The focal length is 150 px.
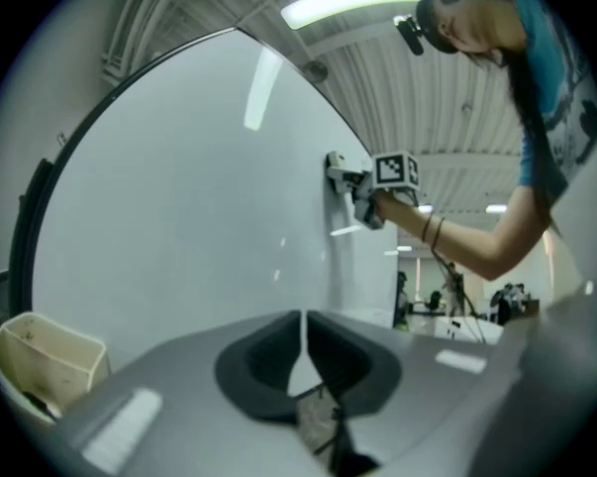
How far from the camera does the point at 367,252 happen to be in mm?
491

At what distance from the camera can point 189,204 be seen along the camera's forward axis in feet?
0.537

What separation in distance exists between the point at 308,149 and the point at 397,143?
6.801 feet

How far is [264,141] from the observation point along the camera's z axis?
24.5cm

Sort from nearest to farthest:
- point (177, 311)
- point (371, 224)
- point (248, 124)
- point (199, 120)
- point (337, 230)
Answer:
point (177, 311) → point (199, 120) → point (248, 124) → point (371, 224) → point (337, 230)

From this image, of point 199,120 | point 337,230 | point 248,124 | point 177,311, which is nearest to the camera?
point 177,311

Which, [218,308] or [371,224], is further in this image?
[371,224]

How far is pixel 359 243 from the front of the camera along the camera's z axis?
1.484 ft

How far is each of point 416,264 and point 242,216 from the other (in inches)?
248.76

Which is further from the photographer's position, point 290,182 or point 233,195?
point 290,182

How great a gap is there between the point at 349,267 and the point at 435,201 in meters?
3.480

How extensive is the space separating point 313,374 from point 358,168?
2.162 feet

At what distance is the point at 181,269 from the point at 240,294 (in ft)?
0.275

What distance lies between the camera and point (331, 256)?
0.342 m

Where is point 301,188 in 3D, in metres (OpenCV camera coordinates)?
(0.006, -0.102, 0.295)

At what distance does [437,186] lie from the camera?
2.020m

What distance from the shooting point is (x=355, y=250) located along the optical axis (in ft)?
1.408

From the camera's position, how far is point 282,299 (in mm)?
243

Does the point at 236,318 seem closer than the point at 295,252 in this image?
Yes

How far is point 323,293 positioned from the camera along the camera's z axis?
1.026 ft

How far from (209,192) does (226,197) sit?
24 mm

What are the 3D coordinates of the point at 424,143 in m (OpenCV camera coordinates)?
(1.662, -1.262, 1.410)

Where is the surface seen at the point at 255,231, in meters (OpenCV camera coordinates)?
(-0.065, -0.011, 0.223)
